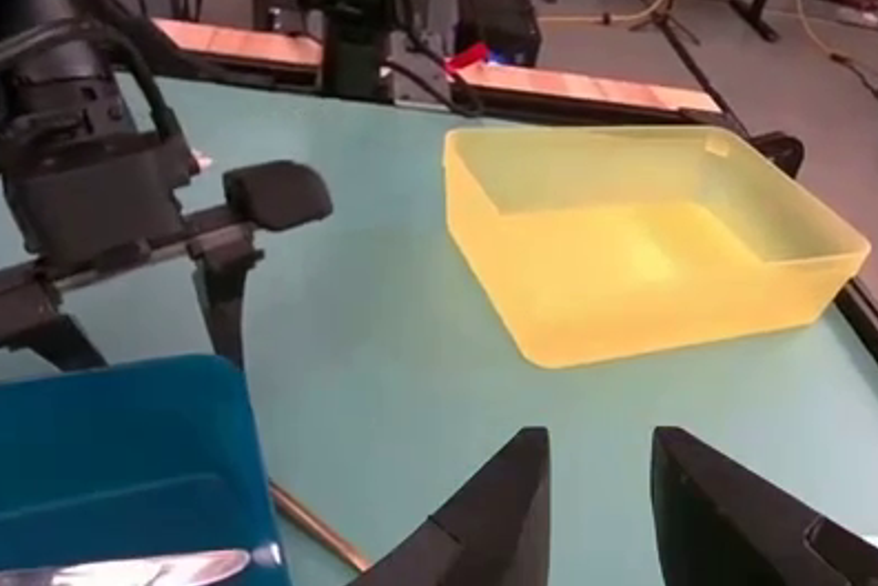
Prompt: Suppose the silver blade moved straight down the image without any sideways drift. Would it end up in the right half of the frame?
Response: No

Prompt: Where would the silver blade land, bottom or top, once the image is given a quarter-turn clockwise?
Response: Top

